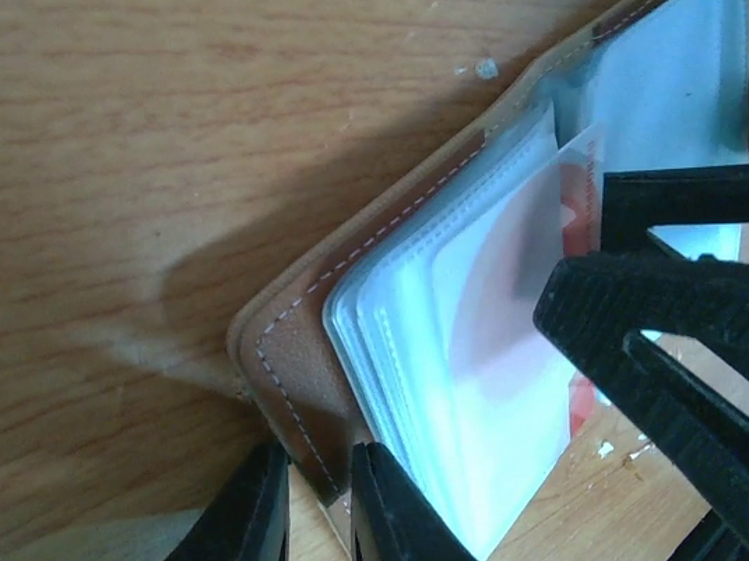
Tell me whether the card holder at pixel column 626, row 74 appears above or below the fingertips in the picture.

above

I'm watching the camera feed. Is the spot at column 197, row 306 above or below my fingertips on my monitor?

above

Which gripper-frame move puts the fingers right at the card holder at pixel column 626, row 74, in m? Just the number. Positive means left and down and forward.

-0.066, -0.063, 0.052

